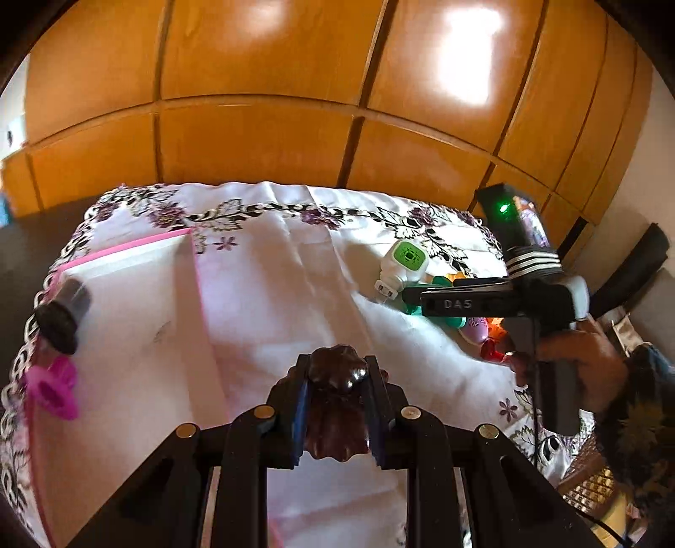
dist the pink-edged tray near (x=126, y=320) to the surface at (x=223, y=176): 36cm
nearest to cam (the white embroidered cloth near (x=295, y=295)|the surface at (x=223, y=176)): The white embroidered cloth near (x=295, y=295)
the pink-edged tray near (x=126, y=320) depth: 19cm
